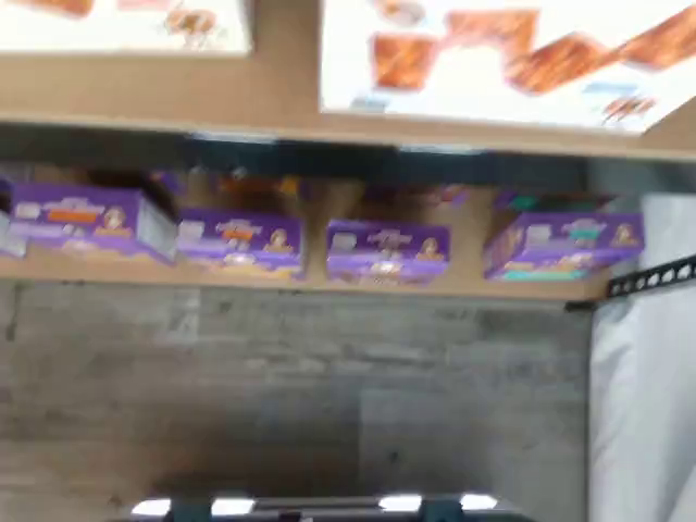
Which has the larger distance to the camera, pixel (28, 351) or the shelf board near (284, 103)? pixel (28, 351)
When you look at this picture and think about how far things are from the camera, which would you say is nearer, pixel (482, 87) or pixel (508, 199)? pixel (482, 87)
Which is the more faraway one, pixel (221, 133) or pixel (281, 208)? pixel (281, 208)
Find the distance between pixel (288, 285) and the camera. 92.1 centimetres
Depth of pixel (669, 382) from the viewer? 96.5 centimetres
